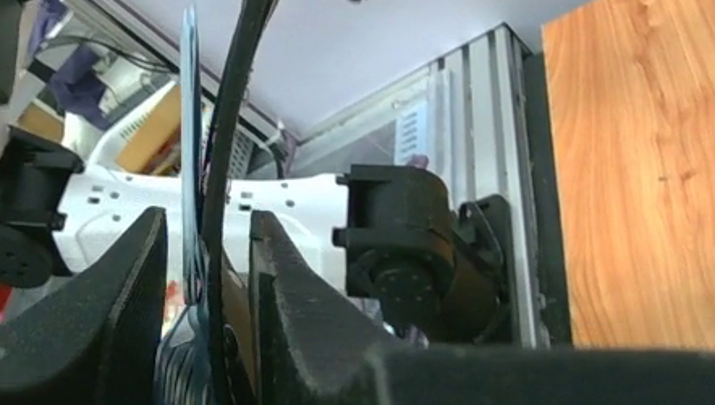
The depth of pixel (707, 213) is 47.6 cm.
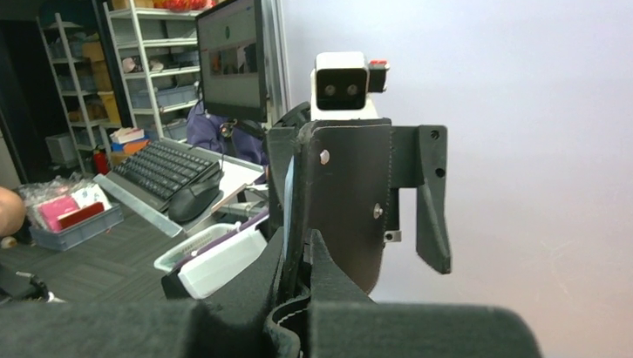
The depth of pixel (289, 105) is 76.1 cm.
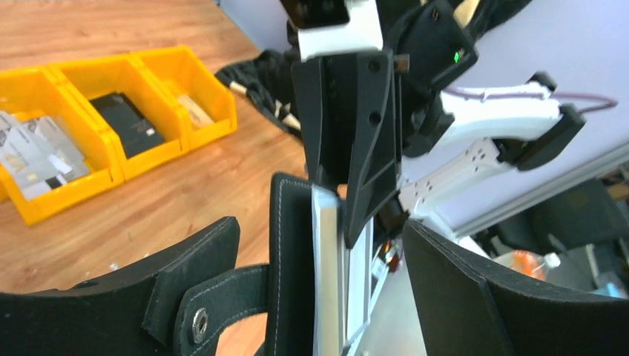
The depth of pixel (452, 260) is 9.3 cm.
